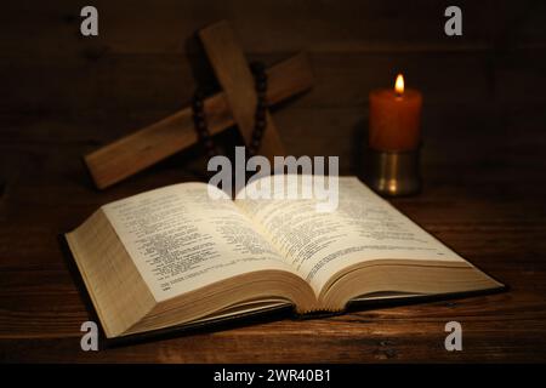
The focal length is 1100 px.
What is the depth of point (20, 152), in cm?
115.5
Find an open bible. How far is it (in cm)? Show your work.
Pixel: (255, 257)
Edges: (77, 261), (499, 283)
Size in pixels = √((499 - 77)² + (283 - 261)²) = 423 px
True size ≈ 32.6 cm
Distance from the camera = focal length · true size / size in pixels = 1100 · 32.6 / 423 = 84.8 cm
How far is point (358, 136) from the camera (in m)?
1.17
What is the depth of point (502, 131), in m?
1.18
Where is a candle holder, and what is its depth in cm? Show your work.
Pixel: (393, 172)
Edges: (367, 169), (420, 176)
Size in pixels = √((420 - 367)² + (176 - 169)²) = 53 px
True size ≈ 5.2 cm
Distance from the camera = focal length · true size / size in pixels = 1100 · 5.2 / 53 = 107.9 cm
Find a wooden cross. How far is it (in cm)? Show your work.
Pixel: (215, 112)
Edges: (91, 175), (305, 56)
Size in pixels = √((305 - 91)² + (175 - 56)²) = 245 px
True size ≈ 24.3 cm
Distance from the camera = focal length · true size / size in pixels = 1100 · 24.3 / 245 = 109.1 cm
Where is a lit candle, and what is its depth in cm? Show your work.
Pixel: (394, 118)
Edges: (392, 150), (399, 74)
Size in pixels = √((399 - 392)² + (150 - 74)²) = 76 px
True size ≈ 7.3 cm
Distance from the camera = focal length · true size / size in pixels = 1100 · 7.3 / 76 = 105.7 cm
